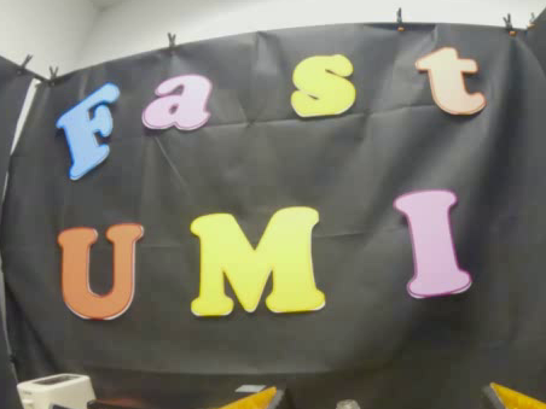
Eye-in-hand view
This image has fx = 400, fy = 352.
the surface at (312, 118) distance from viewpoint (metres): 1.125
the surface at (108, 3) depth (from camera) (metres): 2.411
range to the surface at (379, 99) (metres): 1.108
